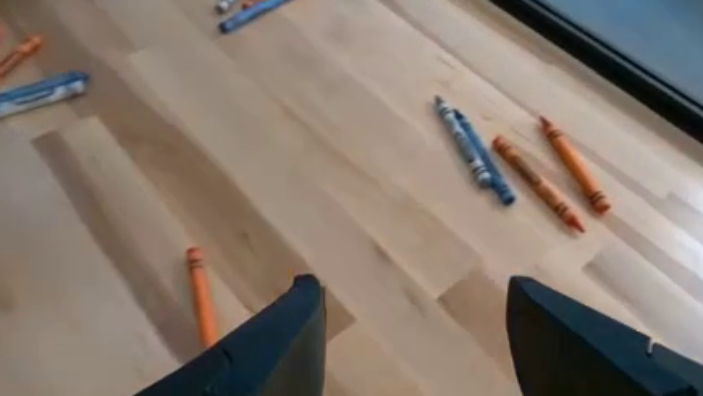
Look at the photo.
Compared with the grey crayon at (446, 110), is the orange crayon at (543, 189) down or up in the picture?
Down

which side of the image does the grey crayon at (446, 110) need to move toward to line up with the gripper?
Left

Do the jaws appear to the right of the orange crayon at (543, 189)? Return a boolean.
False

